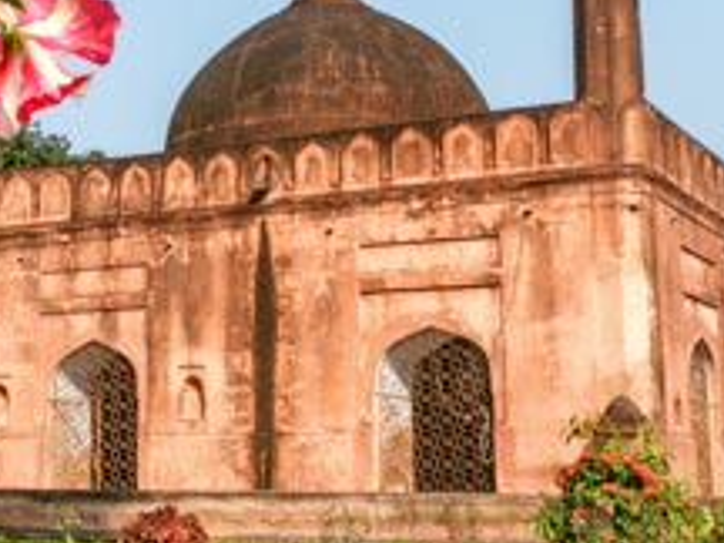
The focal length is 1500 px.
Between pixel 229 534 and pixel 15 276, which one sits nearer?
pixel 229 534

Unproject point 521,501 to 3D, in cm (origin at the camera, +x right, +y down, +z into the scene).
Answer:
(119, 175, 1207)

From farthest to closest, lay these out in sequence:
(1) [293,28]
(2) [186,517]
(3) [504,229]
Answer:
(1) [293,28] → (3) [504,229] → (2) [186,517]

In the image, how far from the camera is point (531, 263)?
45.4ft

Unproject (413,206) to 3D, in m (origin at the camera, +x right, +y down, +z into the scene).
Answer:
(0.47, -0.62, 14.28)

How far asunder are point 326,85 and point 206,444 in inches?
176

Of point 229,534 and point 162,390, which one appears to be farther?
point 162,390

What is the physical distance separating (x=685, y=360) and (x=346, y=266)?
3.15m

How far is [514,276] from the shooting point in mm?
13875

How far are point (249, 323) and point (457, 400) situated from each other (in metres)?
2.08

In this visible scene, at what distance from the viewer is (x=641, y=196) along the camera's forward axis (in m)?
13.6

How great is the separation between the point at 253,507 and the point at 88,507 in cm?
147

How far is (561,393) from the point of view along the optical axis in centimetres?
1362

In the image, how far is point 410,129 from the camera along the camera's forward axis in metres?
14.5

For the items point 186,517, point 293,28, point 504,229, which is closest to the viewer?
point 186,517

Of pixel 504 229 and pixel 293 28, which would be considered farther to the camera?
pixel 293 28

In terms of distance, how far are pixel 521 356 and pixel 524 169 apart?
1.69 meters

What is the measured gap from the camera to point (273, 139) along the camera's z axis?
15.3 meters

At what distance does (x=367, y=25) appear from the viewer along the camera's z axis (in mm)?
17800

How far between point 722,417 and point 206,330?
16.8 feet

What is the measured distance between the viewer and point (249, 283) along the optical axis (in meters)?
14.8

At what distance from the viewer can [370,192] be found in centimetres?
1441

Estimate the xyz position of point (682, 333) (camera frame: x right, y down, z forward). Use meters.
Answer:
(2.84, 0.54, 14.25)
